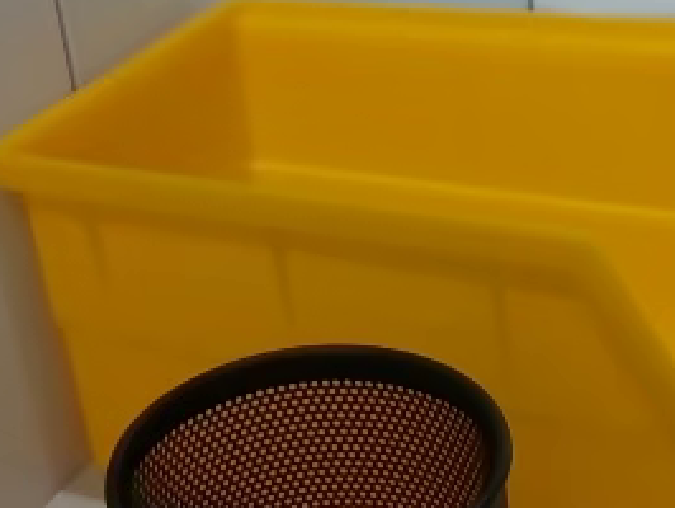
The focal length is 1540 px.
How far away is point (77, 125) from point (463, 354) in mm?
142

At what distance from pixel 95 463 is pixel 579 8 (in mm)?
438

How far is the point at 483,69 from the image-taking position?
19.43 inches

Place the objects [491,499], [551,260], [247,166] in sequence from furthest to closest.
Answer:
[247,166] > [551,260] > [491,499]

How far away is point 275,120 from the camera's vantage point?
0.538 m

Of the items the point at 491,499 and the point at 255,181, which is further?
the point at 255,181

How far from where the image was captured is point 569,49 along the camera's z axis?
0.478 meters

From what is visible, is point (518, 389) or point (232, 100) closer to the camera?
point (518, 389)

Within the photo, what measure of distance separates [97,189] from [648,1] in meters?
0.475

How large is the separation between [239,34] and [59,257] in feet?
0.411

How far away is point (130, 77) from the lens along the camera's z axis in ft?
1.565

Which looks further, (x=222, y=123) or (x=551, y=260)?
(x=222, y=123)

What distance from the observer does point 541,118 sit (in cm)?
49.1

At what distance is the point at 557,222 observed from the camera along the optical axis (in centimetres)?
50.1

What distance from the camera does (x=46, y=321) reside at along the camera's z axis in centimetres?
47.1

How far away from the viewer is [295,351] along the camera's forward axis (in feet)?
1.146

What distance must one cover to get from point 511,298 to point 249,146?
195mm

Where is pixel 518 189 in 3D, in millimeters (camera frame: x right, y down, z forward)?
(59, -21, 505)

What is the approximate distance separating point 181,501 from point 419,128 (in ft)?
0.678

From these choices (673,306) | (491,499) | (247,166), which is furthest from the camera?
(247,166)

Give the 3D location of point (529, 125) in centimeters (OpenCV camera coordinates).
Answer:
(6.1, -4.1, 49.4)

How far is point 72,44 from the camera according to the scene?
0.467 meters

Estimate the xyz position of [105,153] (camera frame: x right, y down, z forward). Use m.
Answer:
(-0.071, -0.031, 0.469)
